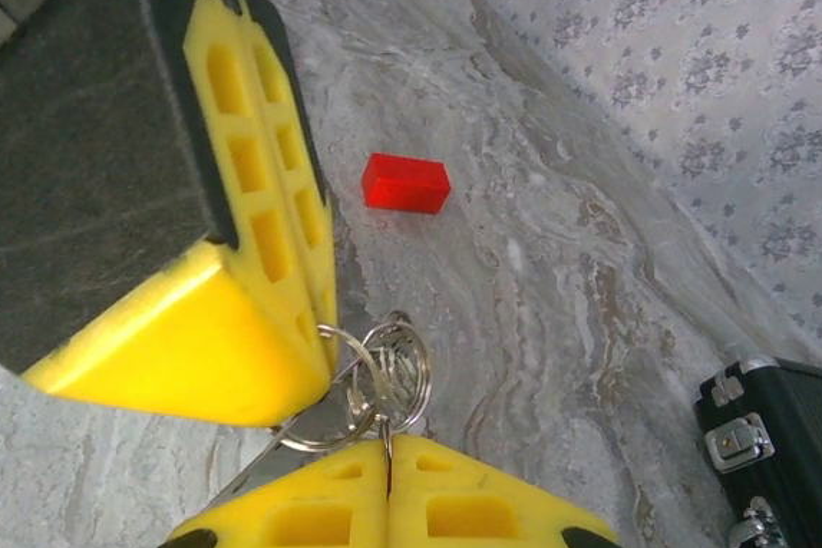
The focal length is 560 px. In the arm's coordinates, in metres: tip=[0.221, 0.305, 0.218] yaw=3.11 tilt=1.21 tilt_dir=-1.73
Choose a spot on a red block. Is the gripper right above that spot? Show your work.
Red block: pixel (408, 182)
Spot straight below the gripper: below the picture
Offset right in the picture ≈ 0.072 m
Offset up in the picture ≈ 0.282 m
Picture right, in the arm's axes = (cos(yaw), sin(yaw)) = (cos(3.11), sin(3.11)) = (-1.000, 0.032)
Picture up, in the arm's axes = (-sin(yaw), cos(yaw)) = (-0.032, -1.000)
Move = offset right × picture right + offset up × picture up = 0.072 × (-1.000, 0.032) + 0.282 × (-0.032, -1.000) = (-0.081, -0.280) m
New position = tip + move = (0.221, 0.305) + (-0.081, -0.280) = (0.140, 0.025) m
Distance to move = √((-0.081)² + (-0.280)²) = 0.291 m
Lined up (within 0.02 m)? 0.291 ≥ 0.02, so no
